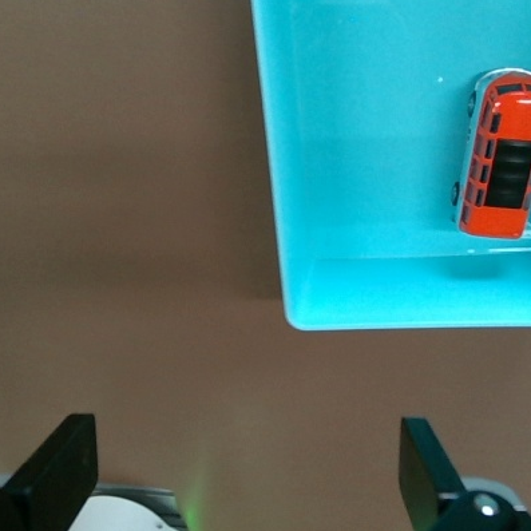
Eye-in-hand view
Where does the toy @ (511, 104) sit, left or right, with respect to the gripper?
right
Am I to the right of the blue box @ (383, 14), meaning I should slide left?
no
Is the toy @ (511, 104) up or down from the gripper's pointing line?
up
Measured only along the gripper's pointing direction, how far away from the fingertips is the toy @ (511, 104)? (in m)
0.205
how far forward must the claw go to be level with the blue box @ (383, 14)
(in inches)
9.6
